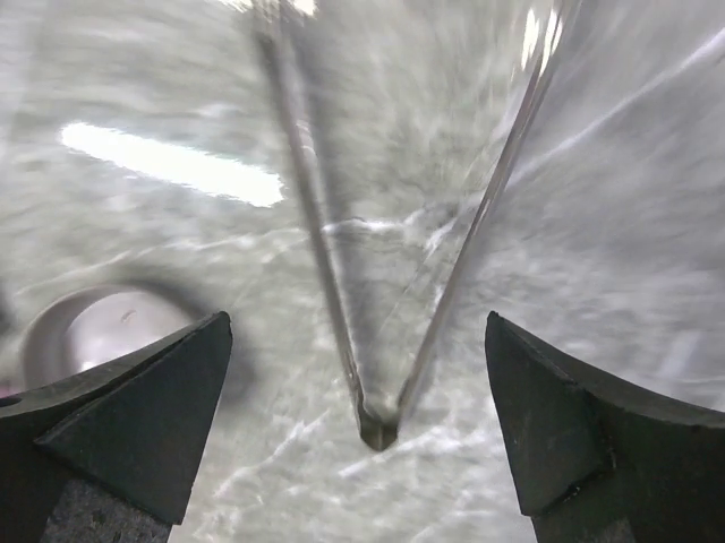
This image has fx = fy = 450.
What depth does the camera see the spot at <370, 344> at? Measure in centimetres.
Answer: 25.4
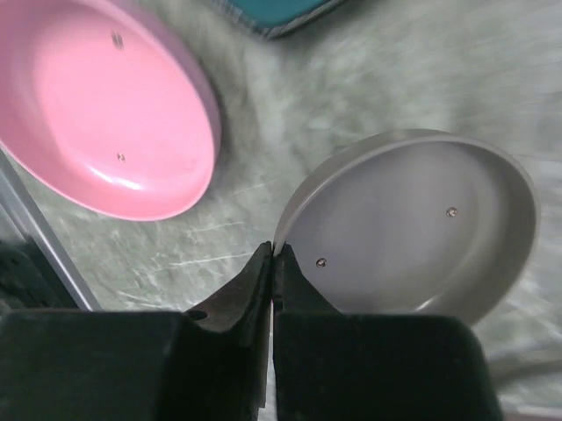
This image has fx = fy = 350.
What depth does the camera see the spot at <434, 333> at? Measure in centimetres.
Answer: 3.2
